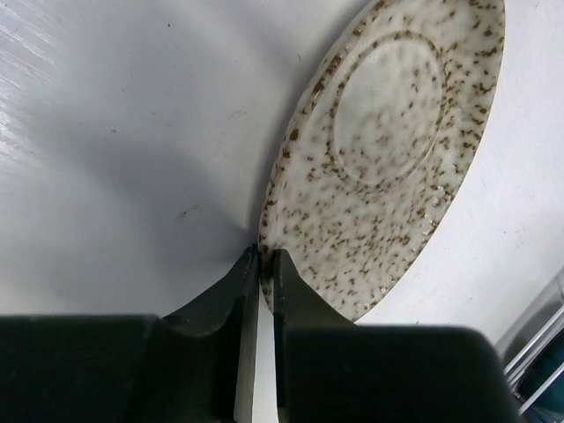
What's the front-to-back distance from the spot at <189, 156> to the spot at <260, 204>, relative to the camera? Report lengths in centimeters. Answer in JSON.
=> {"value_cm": 2.3}
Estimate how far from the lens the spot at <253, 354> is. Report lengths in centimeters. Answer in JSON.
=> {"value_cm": 13.0}
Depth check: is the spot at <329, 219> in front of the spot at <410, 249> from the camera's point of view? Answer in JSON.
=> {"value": true}
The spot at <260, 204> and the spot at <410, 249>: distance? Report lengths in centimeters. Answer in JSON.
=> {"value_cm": 10.4}
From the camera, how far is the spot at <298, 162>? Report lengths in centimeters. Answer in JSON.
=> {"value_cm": 13.6}
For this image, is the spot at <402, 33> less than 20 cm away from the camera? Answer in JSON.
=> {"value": true}
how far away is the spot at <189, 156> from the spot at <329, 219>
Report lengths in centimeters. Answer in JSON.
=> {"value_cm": 7.0}
